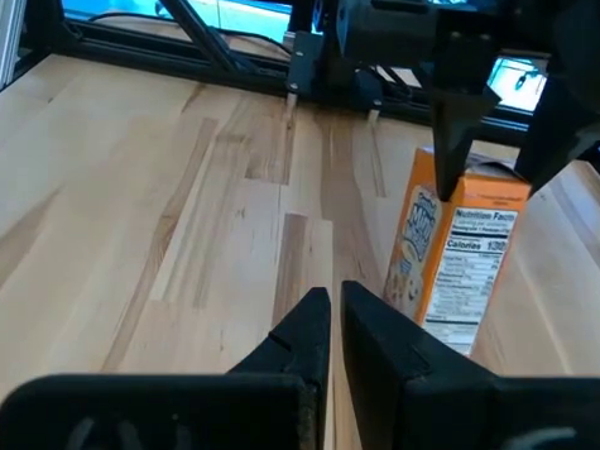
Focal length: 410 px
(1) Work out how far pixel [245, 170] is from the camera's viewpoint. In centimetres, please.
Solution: 41 cm or so.
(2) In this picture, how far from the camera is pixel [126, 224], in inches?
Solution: It's roughly 13 in from the lens.
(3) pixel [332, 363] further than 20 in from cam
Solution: No.
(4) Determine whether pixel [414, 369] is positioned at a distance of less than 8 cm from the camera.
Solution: Yes.
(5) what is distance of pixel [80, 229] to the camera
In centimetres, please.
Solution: 32 cm from the camera.
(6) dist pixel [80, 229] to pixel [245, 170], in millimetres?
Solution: Approximately 161 mm.
